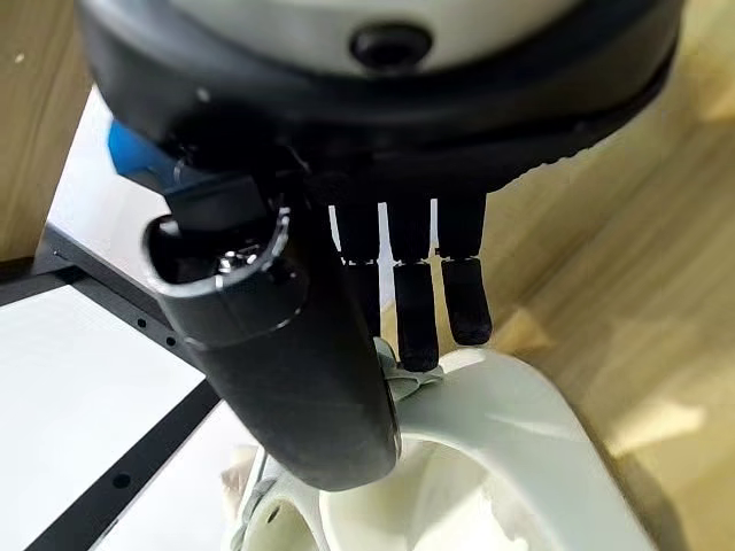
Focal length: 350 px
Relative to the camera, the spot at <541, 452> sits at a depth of 12.2 cm.
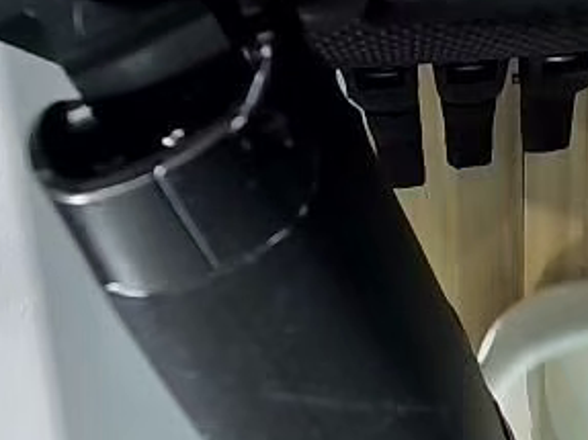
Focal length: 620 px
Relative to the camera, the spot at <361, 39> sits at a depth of 6.9 cm.
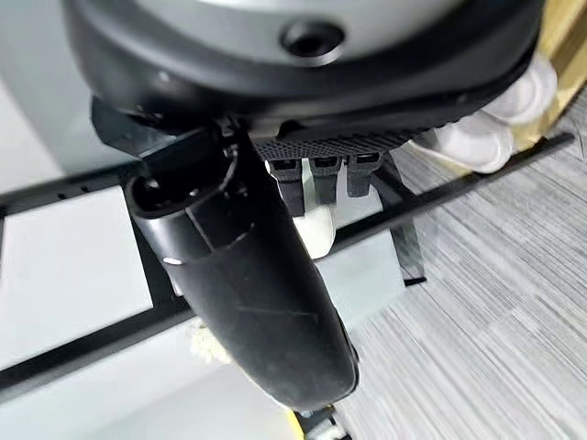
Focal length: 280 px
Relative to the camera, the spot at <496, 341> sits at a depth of 80.9 cm.
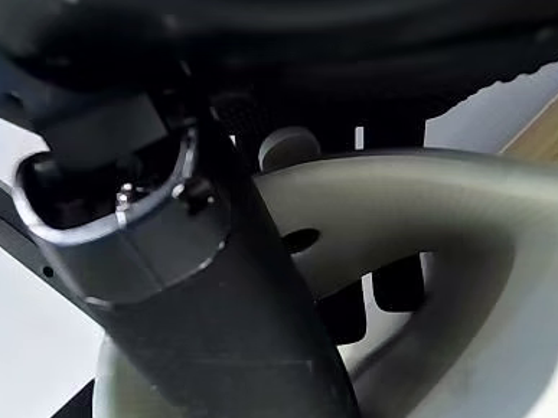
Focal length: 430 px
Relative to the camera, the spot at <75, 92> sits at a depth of 5.5 cm.
